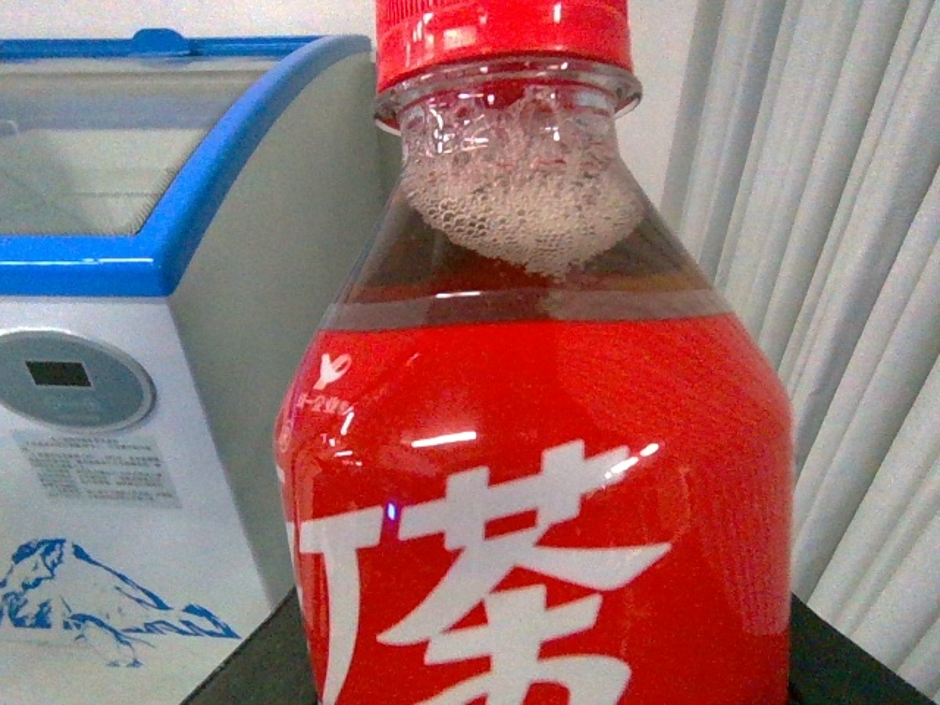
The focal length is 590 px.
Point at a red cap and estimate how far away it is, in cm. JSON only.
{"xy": [422, 35], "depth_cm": 7.1}
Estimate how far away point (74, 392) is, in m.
0.36
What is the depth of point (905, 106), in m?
0.30
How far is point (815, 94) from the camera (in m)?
0.40
